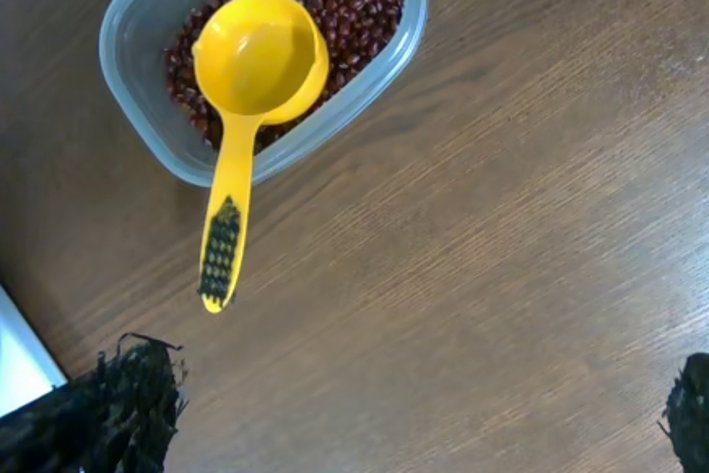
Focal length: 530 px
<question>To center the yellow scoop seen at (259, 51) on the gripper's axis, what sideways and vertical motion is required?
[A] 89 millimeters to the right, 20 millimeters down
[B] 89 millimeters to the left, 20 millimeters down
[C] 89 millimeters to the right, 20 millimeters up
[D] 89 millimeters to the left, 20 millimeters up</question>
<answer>D</answer>
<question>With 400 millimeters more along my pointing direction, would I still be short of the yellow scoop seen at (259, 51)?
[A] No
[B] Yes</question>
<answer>A</answer>
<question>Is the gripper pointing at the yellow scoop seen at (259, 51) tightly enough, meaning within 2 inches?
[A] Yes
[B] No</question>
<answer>B</answer>
